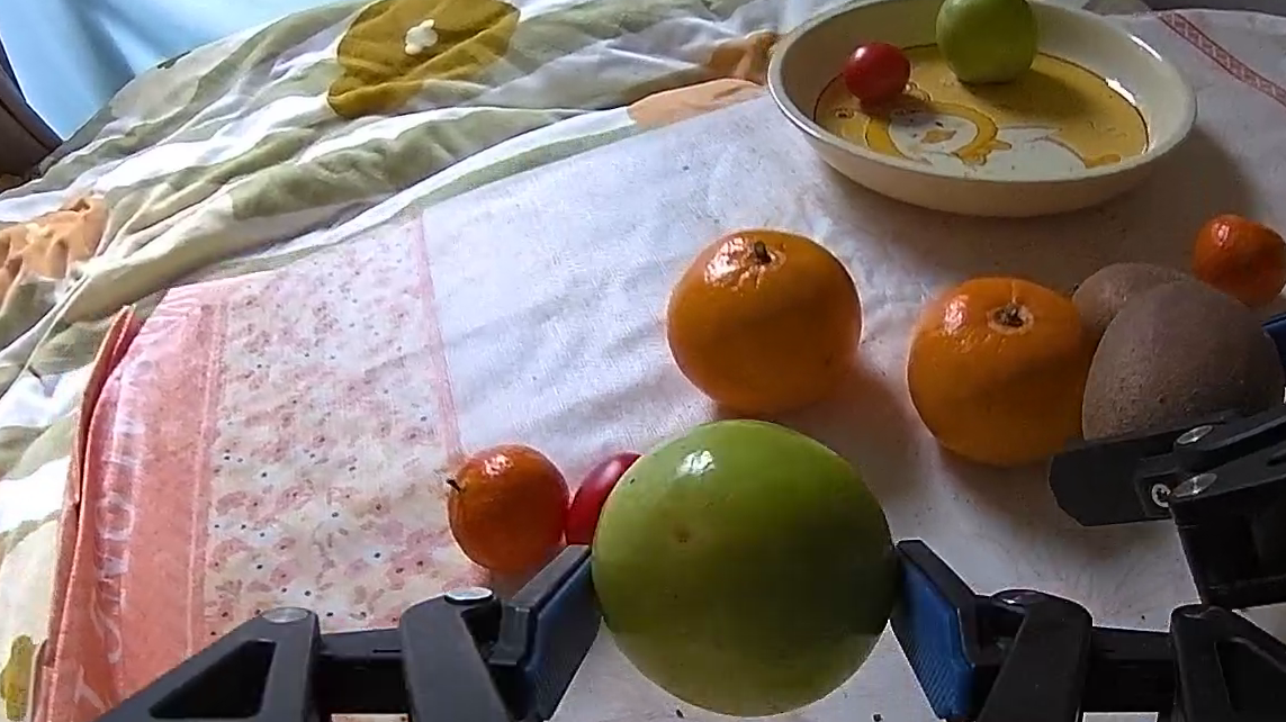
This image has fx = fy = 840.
> Compute the depth of the bed cover at (x=181, y=182) in camera coordinates. Measure in centimetres. Just the number.
80.8
> Compute the depth of the kiwi at (x=1181, y=355) in camera coordinates. Measure in centimetres. Just the number.
16.4
> Compute the depth of the fruit at (x=744, y=563) in camera coordinates. Measure in centimetres. Just the number.
11.9
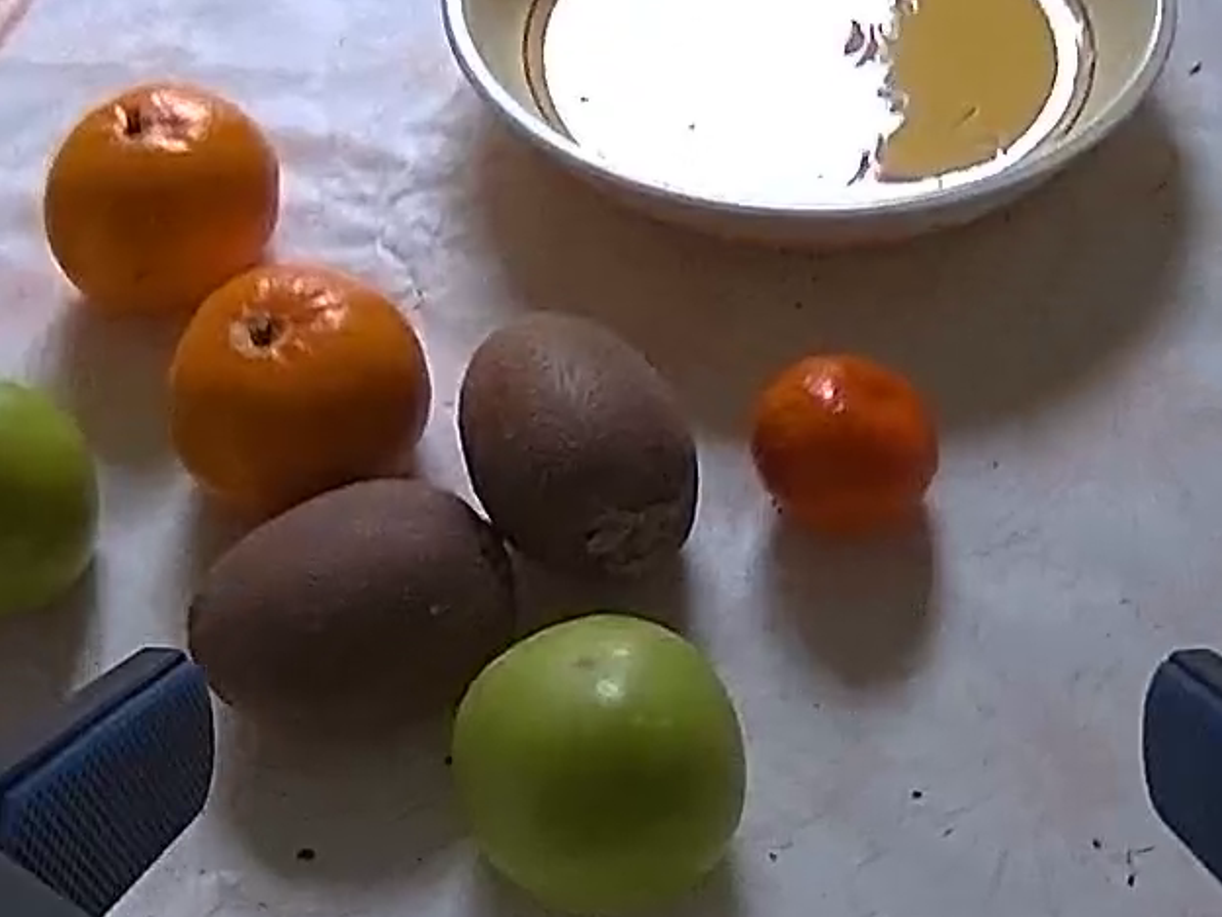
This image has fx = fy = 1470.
> Compute the depth of the green apple at (x=597, y=753) in camera coordinates. Measure in centimetres. Just the number.
23.4
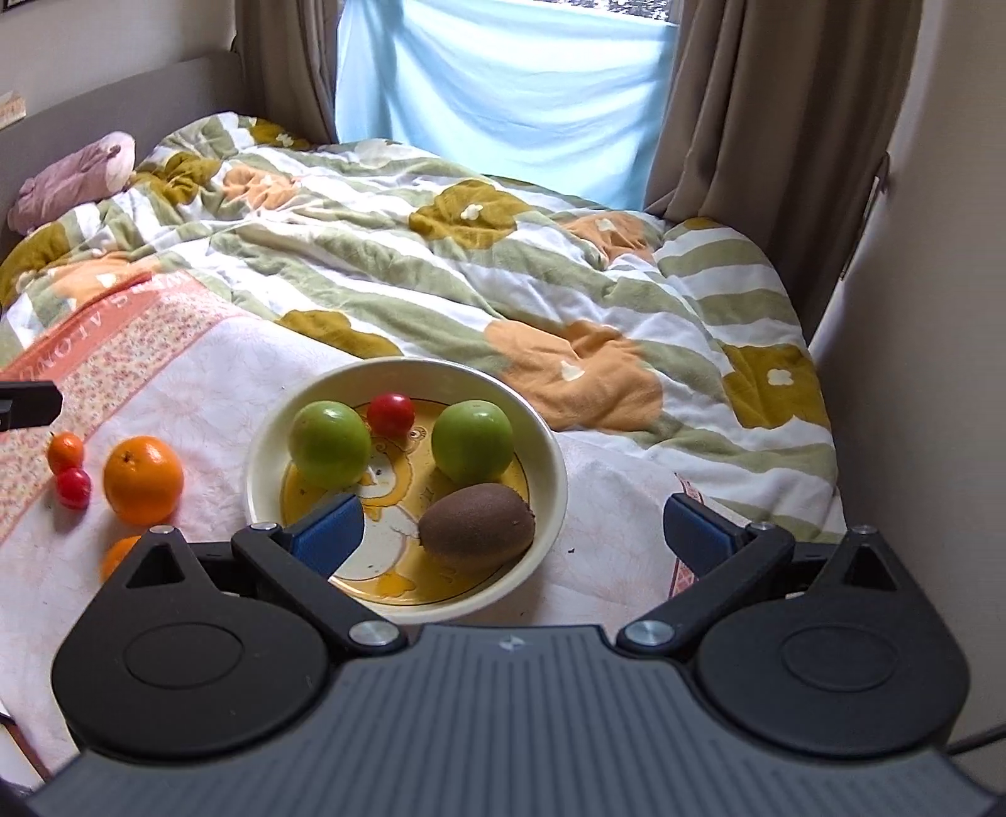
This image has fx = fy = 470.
> Compute the depth of the cloth at (x=787, y=95) in camera coordinates. Measure in centimetres. Just the number.
78.8
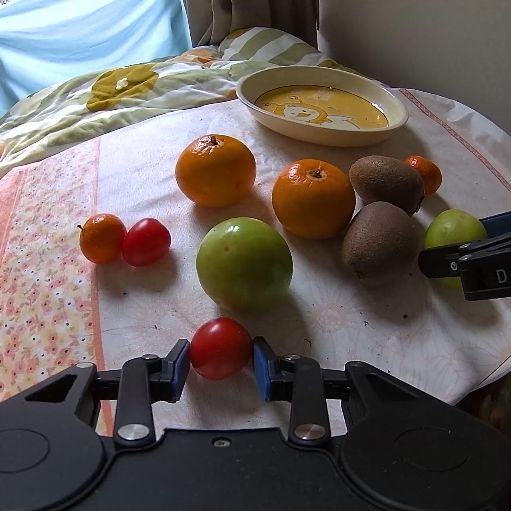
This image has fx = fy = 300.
> Compute the depth of the red tomato at (x=221, y=350) in camera coordinates. Measure in centimetres. Just the number.
13.7
